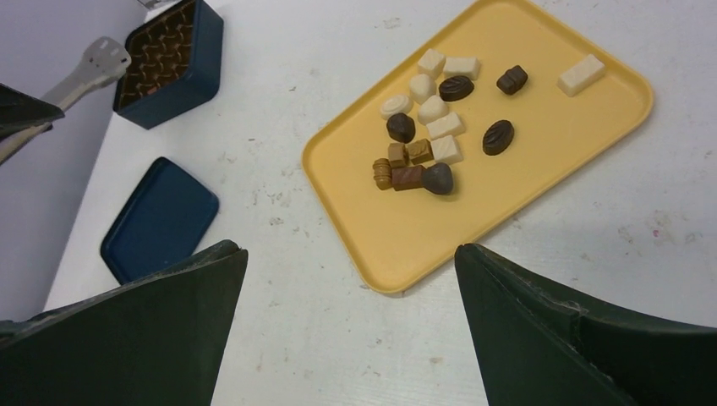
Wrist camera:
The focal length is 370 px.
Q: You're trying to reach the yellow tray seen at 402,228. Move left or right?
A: right
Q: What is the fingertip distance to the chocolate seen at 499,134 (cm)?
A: 25.3
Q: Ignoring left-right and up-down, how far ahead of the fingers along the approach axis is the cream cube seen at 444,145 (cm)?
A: 19.7
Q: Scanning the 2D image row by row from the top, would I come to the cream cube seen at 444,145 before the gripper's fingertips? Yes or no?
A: Yes
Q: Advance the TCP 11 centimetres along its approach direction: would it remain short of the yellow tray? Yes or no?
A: Yes
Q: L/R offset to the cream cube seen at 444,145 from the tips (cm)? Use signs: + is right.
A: 9.2
